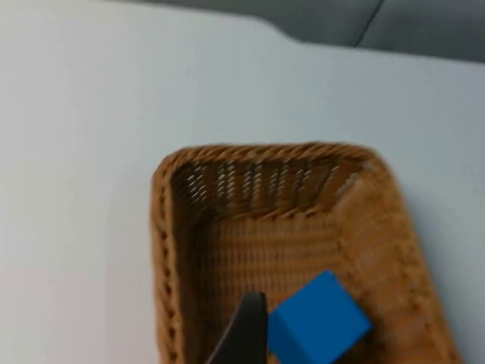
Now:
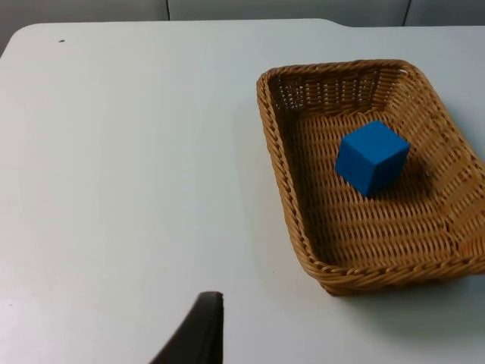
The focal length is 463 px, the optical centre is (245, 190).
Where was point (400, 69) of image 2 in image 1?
[365, 163]
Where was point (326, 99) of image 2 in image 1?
[257, 193]
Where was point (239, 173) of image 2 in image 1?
[115, 323]
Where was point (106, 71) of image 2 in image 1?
out of view
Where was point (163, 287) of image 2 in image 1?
out of view
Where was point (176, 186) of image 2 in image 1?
[5, 353]
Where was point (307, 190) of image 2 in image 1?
out of view
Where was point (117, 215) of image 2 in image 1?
out of view
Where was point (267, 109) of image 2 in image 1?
[167, 241]
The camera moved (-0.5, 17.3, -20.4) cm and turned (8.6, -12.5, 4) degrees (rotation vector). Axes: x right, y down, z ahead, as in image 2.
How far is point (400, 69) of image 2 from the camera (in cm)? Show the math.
In image 1: (365, 163)
Lens distortion: small
Corrected for the turn = (365, 163) rotated by (-8.6, 12.5, -4) degrees = (482, 221)
Shift in y = 221 - 69 = 152 px
Pixels from centre = 221 - 190 = 31 px
Depth = (focal length * move down - pixels from centre * move ahead) / shift = (463 * 17.3 - 31 * (-20.4)) / 152 = (8009.9 - (-632.4)) / 152 = 8642.3 / 152 = 56.9 cm
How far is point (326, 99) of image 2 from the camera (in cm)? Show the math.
In image 1: (257, 193)
Lens distortion: small
Corrected for the turn = (257, 193) rotated by (-8.6, 12.5, -4) degrees = (364, 260)
Shift in y = 260 - 99 = 161 px
Pixels from centre = 260 - 190 = 70 px
Depth = (focal length * move down - pixels from centre * move ahead) / shift = (463 * 17.3 - 70 * (-20.4)) / 161 = (8009.9 - (-1428)) / 161 = 9437.9 / 161 = 58.6 cm
